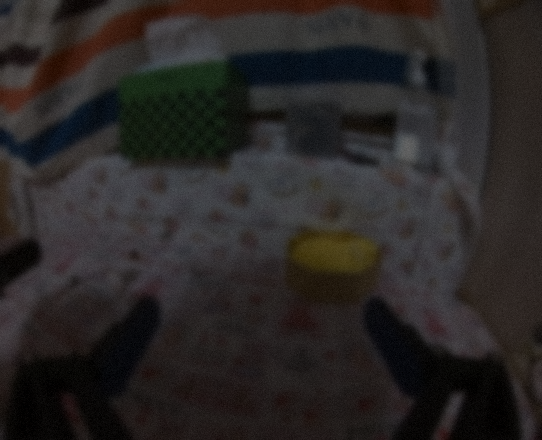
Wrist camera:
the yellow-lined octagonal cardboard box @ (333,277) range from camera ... 24 cm
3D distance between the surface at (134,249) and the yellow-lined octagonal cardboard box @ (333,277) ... 29 cm
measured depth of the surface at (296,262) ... 26 cm
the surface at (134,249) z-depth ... 32 cm
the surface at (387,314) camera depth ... 8 cm
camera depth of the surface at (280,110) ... 39 cm
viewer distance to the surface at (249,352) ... 18 cm
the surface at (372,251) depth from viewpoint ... 27 cm
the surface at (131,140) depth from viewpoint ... 29 cm
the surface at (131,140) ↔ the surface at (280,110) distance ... 25 cm
